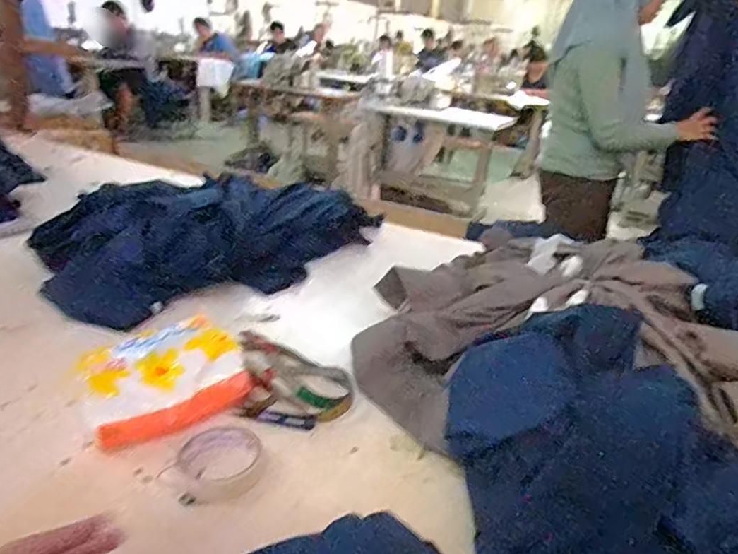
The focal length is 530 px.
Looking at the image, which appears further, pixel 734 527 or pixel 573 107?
pixel 573 107

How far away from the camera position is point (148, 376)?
0.613 metres

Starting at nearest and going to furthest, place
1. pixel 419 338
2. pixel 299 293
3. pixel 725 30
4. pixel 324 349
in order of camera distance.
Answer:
pixel 419 338
pixel 324 349
pixel 299 293
pixel 725 30

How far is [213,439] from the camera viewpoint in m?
0.610

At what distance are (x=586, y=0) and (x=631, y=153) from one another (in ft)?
1.526

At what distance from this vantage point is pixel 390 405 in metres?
0.719

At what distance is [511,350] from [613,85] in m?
1.226

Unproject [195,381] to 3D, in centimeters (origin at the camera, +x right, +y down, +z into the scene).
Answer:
(-20.2, 12.3, 64.0)

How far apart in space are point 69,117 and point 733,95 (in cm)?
230.7

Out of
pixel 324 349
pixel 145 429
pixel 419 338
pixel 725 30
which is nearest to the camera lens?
pixel 145 429

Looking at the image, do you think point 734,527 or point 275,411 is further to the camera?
point 275,411

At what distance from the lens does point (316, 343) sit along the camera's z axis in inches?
33.70

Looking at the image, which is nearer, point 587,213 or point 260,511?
point 260,511

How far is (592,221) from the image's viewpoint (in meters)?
1.725

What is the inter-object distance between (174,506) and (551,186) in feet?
4.966

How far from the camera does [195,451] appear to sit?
0.597m

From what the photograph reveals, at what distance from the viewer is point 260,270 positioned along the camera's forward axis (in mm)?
1002

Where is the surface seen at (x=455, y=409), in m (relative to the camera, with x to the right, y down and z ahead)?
(0.101, 0.154, 0.614)

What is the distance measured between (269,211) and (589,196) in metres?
1.092

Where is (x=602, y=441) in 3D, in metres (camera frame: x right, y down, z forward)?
(0.240, 0.169, 0.532)

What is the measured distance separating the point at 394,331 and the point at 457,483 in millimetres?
251

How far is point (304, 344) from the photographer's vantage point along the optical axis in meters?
0.850

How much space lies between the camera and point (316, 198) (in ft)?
4.031
